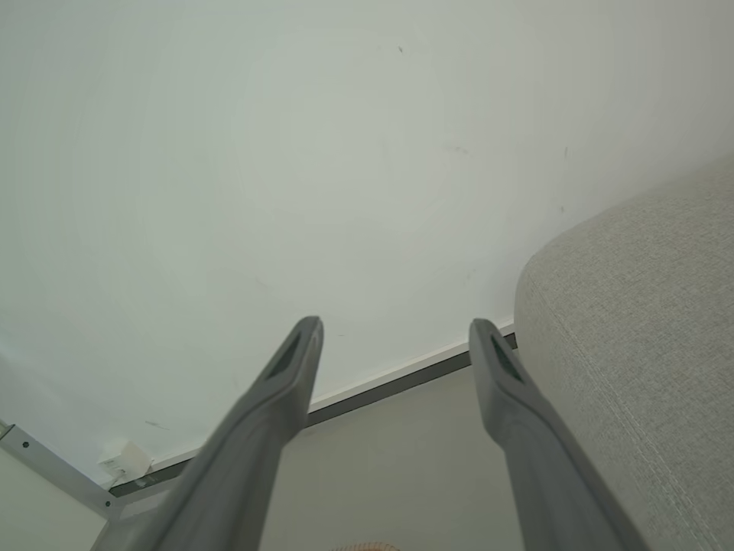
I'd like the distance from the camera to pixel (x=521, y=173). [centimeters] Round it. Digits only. 62
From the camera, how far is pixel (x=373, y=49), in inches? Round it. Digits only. 22
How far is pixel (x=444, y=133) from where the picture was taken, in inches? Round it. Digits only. 24
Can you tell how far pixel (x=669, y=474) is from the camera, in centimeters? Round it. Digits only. 18
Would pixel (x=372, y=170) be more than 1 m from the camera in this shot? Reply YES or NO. NO
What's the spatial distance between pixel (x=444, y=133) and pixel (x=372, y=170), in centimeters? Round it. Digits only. 13
